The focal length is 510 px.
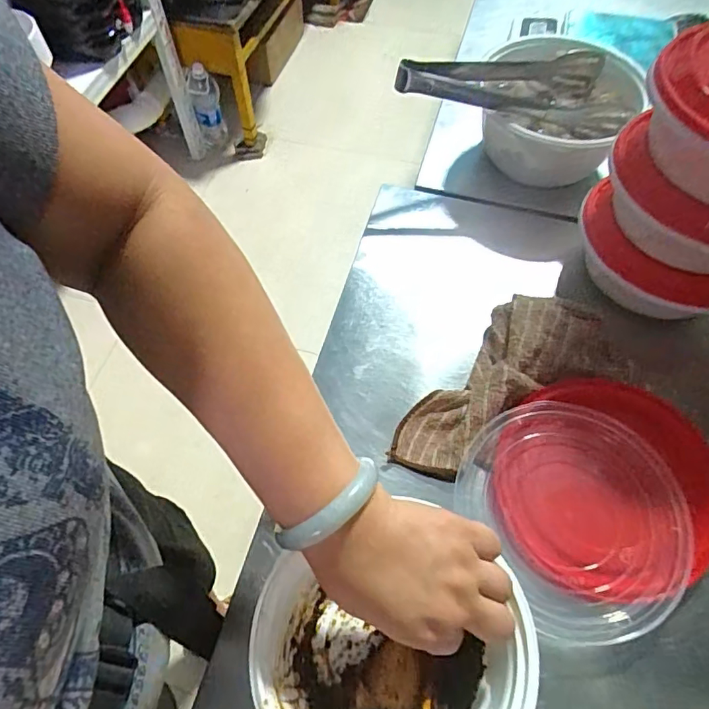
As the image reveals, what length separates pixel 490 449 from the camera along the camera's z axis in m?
0.41

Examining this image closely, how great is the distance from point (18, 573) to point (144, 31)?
5.488ft

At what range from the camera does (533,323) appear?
438mm

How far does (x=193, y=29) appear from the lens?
150.9 centimetres

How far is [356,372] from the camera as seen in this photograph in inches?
18.19

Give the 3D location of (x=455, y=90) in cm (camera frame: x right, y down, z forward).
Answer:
(9.7, -25.3, 49.1)

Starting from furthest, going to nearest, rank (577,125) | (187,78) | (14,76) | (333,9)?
(333,9)
(187,78)
(577,125)
(14,76)

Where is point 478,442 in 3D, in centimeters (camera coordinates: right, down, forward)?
(9.8, 7.0, 40.5)

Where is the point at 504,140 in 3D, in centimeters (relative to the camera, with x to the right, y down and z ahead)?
(15.2, -21.7, 52.0)

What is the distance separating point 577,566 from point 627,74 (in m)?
0.49

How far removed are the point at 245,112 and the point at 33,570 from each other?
182.6cm

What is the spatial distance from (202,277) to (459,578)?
214mm

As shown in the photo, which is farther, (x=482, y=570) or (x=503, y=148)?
(x=503, y=148)

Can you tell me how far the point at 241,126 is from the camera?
5.889ft

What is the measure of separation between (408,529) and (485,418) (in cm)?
15.3

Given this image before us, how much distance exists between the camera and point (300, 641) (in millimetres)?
349

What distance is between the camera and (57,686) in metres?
0.18

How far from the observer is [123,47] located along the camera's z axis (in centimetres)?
135.1

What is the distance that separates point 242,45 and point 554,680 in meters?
1.72

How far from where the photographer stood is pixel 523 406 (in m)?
0.41

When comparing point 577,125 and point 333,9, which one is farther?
point 333,9

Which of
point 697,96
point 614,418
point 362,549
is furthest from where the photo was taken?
point 614,418
